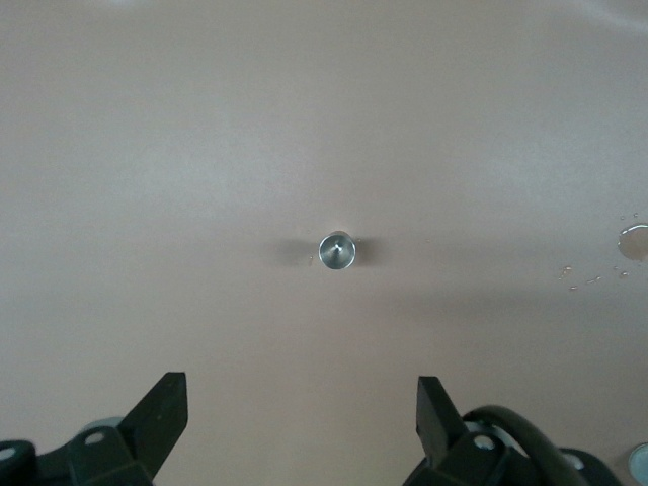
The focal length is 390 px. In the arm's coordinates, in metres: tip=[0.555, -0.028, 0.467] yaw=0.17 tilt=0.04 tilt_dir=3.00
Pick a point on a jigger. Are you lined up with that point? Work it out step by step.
Jigger: pixel (336, 251)
Where the gripper would land: (333, 263)
Gap right in the picture ≈ 0.007 m
Gap up in the picture ≈ 0.027 m
Picture right, in the arm's axes = (cos(yaw), sin(yaw)) = (cos(0.17), sin(0.17)) = (0.986, 0.169)
Picture up, in the arm's axes = (-sin(yaw), cos(yaw)) = (-0.169, 0.986)
Move = gap right * picture right + gap up * picture up = 0.007 * (0.986, 0.169) + 0.027 * (-0.169, 0.986) = (0.002, 0.028) m
Goal = tip + move = (0.555, -0.028) + (0.002, 0.028) = (0.557, 0.000) m
Length of the move = sqrt(0.002^2 + 0.028^2) = 0.028 m
Lined up (within 0.02 m)? 0.028 >= 0.02, so no
